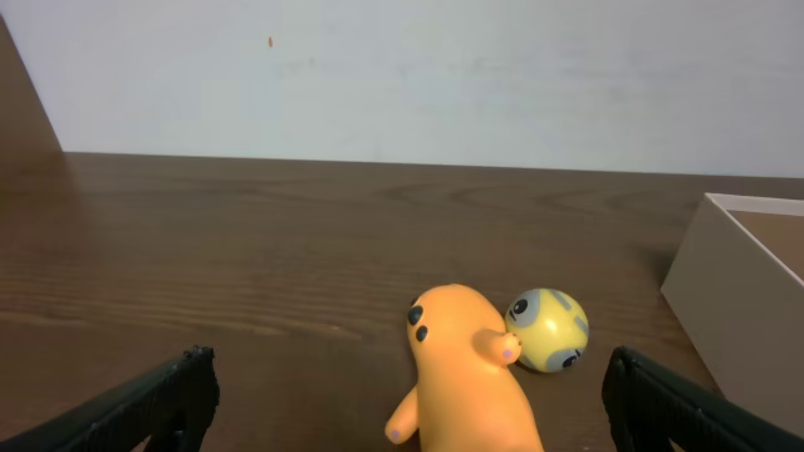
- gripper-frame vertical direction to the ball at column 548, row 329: down
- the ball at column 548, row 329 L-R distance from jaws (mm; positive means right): 95
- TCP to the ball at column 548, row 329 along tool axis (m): 0.141
